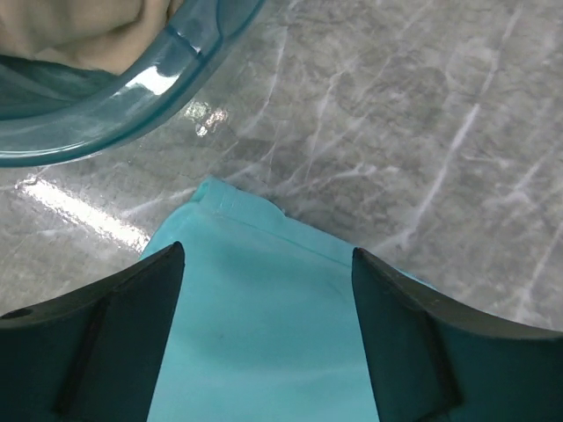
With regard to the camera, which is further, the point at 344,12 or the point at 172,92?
the point at 344,12

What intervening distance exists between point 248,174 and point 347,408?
0.593 feet

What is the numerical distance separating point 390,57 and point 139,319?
0.19m

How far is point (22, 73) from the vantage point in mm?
174

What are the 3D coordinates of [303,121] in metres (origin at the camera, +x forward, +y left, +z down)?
(0.202, -0.013, -0.054)

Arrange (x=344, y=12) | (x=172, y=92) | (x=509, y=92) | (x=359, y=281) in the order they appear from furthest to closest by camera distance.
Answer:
(x=509, y=92)
(x=344, y=12)
(x=359, y=281)
(x=172, y=92)

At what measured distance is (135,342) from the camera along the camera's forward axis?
101 millimetres

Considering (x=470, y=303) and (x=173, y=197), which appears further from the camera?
(x=470, y=303)

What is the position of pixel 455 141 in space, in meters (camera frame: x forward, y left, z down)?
(0.219, -0.112, -0.046)

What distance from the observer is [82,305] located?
0.266 feet

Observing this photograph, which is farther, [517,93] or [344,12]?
[517,93]

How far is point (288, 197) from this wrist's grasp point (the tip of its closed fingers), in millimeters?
67

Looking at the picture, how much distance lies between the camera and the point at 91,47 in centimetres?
15.4

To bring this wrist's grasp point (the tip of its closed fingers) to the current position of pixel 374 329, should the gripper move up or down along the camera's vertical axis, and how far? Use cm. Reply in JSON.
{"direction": "down", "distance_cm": 2.0}

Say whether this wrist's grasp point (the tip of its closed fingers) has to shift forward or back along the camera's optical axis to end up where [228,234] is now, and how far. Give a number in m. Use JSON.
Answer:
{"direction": "forward", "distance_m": 0.056}

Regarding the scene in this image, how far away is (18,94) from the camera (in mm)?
174

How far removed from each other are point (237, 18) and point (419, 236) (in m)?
0.17

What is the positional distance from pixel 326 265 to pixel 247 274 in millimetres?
50

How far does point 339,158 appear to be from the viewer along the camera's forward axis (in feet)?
0.69

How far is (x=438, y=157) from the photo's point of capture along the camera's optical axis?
0.721ft

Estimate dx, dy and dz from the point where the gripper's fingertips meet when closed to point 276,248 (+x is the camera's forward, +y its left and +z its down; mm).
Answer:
(62, -4, 4)

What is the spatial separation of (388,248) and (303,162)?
0.08 metres

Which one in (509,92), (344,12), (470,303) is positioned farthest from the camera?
(470,303)

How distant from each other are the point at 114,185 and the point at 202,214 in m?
0.05

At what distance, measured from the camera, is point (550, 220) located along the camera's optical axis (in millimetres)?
243

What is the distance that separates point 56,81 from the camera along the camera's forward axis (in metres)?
0.18

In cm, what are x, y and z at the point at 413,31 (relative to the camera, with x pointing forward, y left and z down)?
(20.1, -7.8, -10.7)
